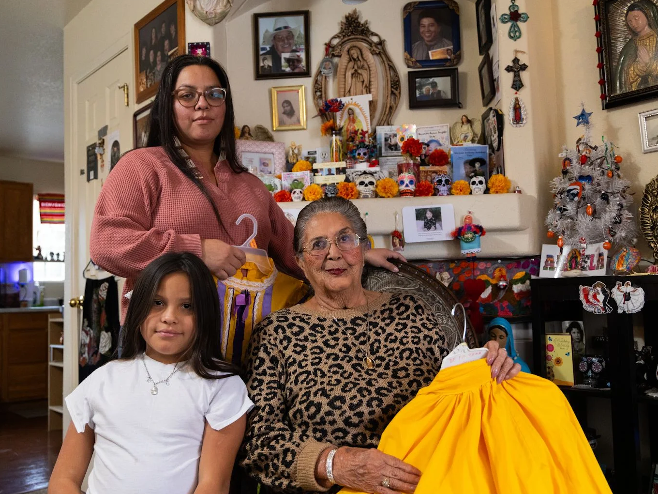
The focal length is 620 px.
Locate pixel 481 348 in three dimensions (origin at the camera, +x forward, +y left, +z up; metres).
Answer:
(1.45, -0.35, -0.23)

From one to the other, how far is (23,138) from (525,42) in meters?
6.04

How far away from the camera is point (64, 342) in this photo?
4340mm

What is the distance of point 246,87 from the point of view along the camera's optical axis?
129 inches

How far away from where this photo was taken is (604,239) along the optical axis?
2.51 metres

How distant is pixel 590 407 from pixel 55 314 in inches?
237

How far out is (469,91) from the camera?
3126 millimetres

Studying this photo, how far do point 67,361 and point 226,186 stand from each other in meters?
2.98

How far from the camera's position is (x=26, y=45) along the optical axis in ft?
15.0

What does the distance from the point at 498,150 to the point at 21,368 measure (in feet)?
20.3

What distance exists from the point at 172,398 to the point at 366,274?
826mm

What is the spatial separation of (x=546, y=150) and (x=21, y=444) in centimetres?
442

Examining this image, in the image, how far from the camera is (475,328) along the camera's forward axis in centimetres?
258

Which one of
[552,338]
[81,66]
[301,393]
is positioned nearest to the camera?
[301,393]

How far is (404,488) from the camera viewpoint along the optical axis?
133 centimetres

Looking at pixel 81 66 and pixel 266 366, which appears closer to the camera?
pixel 266 366

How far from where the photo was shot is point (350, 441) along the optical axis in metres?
1.53

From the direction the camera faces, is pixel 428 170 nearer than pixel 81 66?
Yes

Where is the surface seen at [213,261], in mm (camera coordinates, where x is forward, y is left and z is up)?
(1620, 303, -39)

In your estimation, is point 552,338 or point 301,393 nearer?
point 301,393

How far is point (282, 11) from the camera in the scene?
3.26 metres

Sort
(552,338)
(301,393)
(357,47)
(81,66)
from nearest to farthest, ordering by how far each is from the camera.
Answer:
(301,393) < (552,338) < (357,47) < (81,66)

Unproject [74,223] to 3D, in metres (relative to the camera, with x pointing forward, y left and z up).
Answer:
(4.27, 1.77, 0.16)
